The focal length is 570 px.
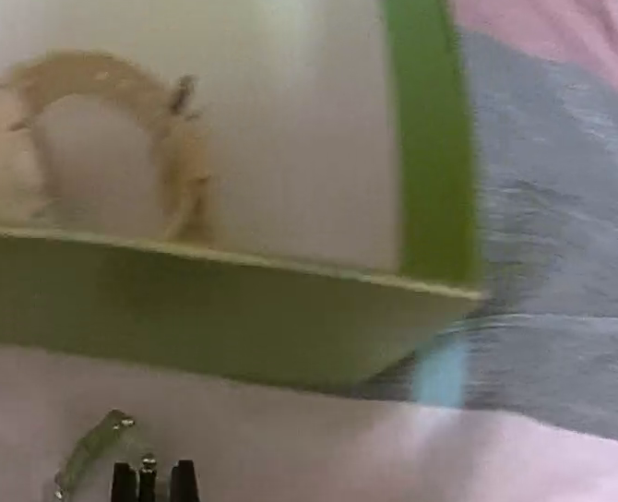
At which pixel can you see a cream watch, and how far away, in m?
(91, 142), 0.161 m

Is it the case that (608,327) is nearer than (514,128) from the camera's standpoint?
Yes

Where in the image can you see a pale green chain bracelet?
(71, 484)

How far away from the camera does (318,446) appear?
5.46 inches

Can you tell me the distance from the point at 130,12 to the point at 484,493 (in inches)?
7.63

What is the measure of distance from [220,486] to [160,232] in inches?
2.76

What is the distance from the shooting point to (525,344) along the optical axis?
0.164 meters

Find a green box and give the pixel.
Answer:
(17,289)

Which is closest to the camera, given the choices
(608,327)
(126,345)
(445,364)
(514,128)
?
(126,345)

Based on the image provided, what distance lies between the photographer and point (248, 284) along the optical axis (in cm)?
8.4

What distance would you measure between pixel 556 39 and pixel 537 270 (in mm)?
127

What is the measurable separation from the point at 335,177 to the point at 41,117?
0.306 feet

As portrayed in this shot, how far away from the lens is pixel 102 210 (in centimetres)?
15.2

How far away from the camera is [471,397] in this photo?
15.3cm

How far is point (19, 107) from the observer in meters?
0.115

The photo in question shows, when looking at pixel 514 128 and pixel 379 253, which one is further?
pixel 514 128

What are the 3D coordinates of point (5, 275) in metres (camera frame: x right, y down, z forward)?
(-0.051, 0.003, 0.086)

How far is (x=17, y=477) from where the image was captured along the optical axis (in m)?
0.118

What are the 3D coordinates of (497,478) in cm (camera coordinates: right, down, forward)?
(5.6, 6.0, 14.5)

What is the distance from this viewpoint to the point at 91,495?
12.1cm
